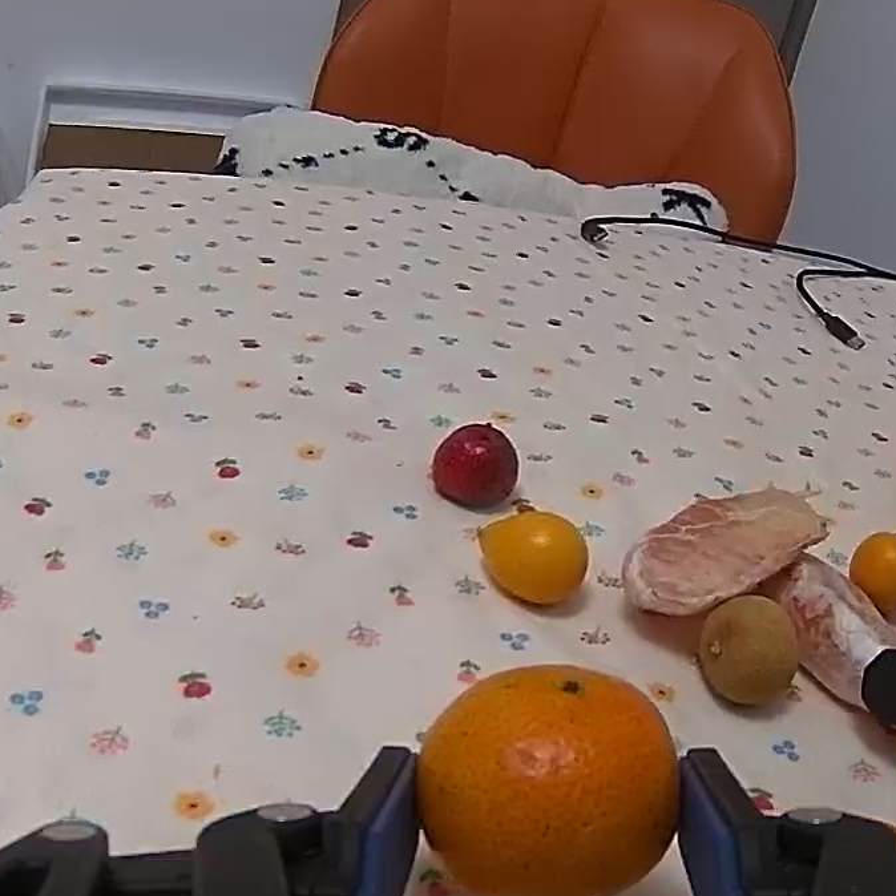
Q: Now determine: the small orange fruit at (531, 552) or the large round orange at (545, 774), which is farther from the camera?
A: The small orange fruit, by depth.
Q: The small orange fruit at (531, 552) is how far from the large round orange at (545, 774)? In cm, please.
A: I get 12 centimeters.
